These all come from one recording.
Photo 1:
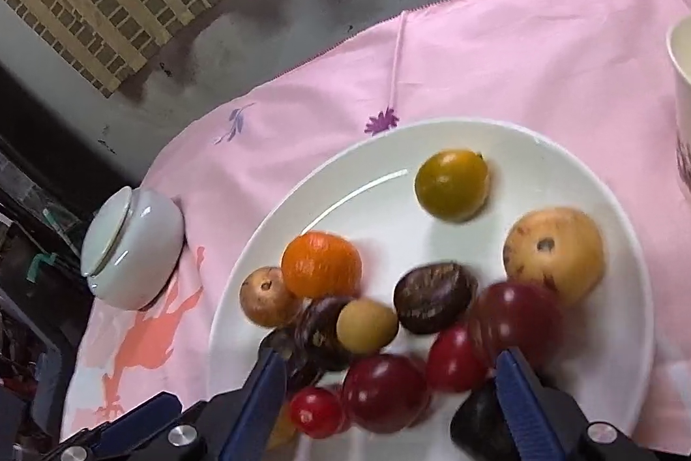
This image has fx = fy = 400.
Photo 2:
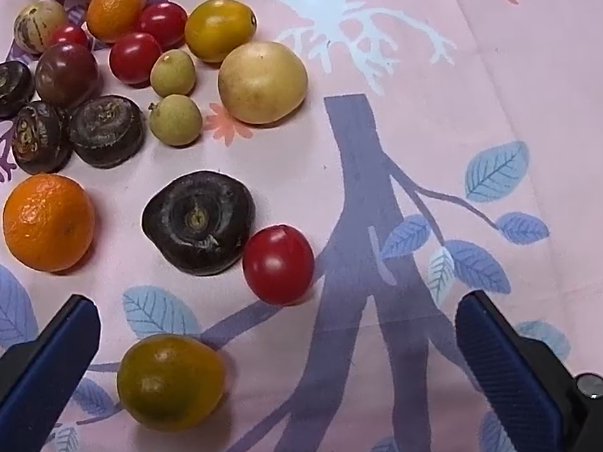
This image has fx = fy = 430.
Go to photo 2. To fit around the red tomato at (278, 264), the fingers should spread 0.03m.
